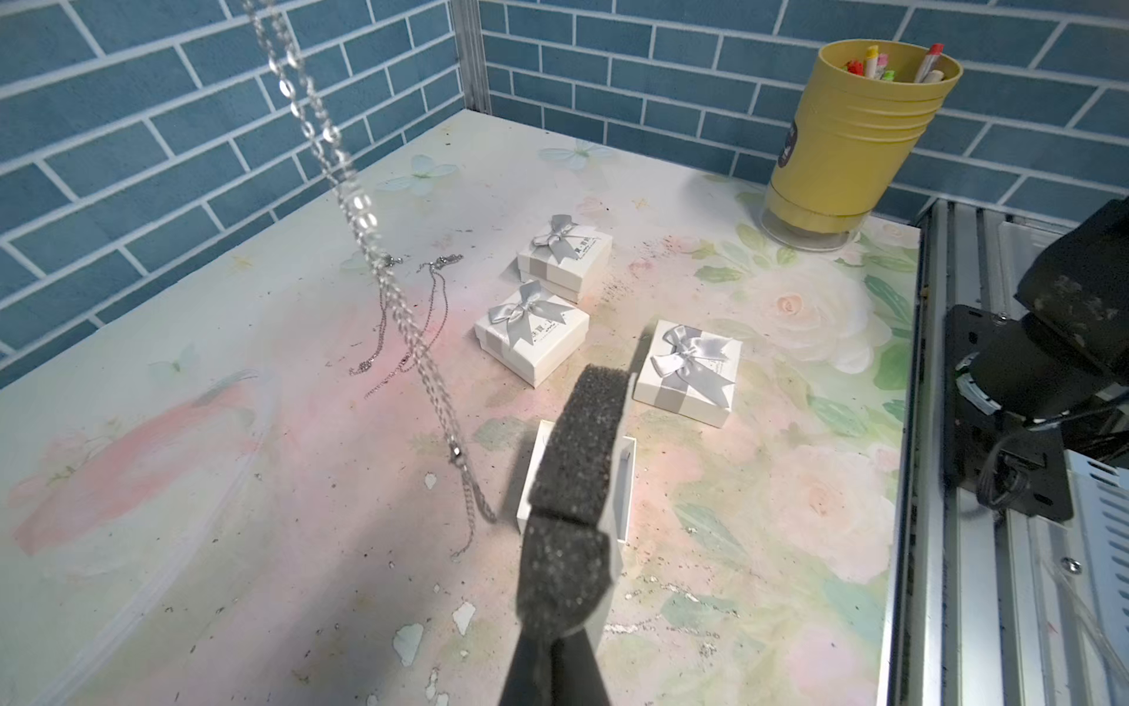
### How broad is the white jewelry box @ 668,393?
Maybe 73 millimeters.

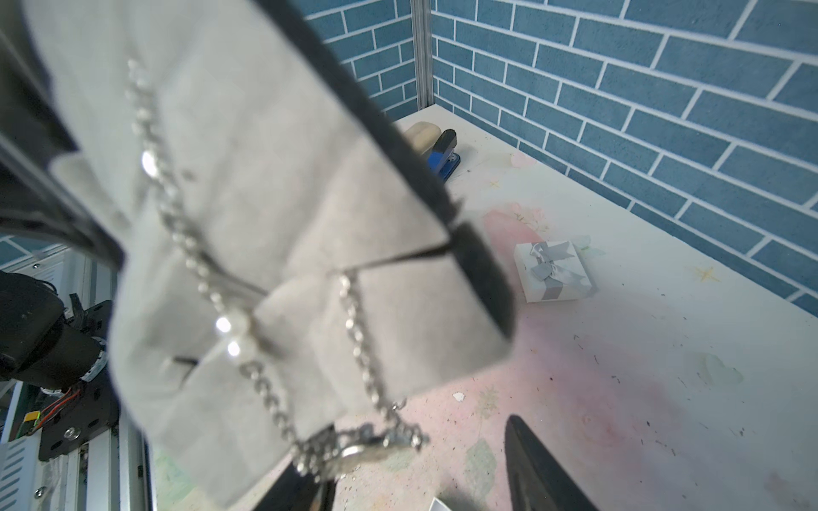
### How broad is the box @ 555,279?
Maybe 81 millimeters.

